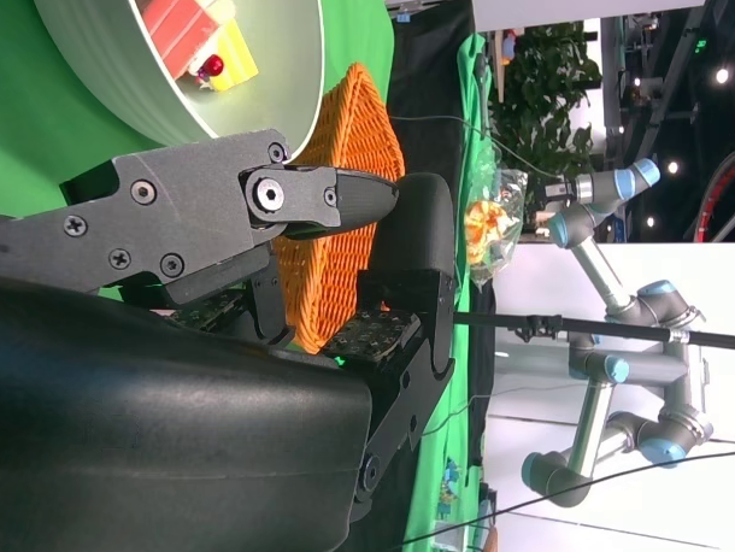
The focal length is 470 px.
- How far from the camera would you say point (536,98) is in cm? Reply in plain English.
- Depth: 412 centimeters.
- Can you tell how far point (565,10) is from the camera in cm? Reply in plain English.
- Depth: 230 centimeters.
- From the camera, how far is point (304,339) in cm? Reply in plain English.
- The camera is 35 centimeters from point (304,339).
